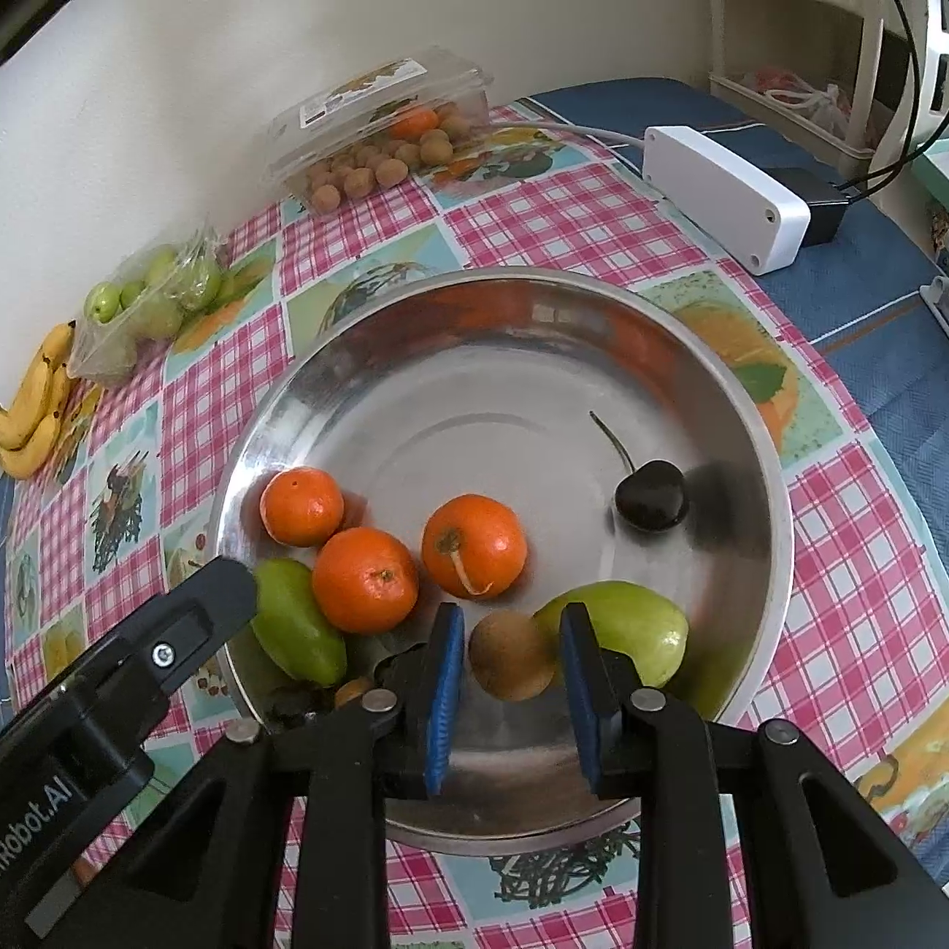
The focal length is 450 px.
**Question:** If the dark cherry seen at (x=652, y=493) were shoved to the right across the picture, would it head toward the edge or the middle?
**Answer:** the edge

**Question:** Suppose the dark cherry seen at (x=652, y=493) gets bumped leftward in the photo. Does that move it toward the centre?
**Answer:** yes

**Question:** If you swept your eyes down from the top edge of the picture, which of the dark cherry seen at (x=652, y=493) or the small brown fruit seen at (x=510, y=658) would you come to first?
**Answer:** the dark cherry

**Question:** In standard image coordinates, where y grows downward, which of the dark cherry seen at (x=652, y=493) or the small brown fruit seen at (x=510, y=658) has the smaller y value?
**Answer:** the dark cherry

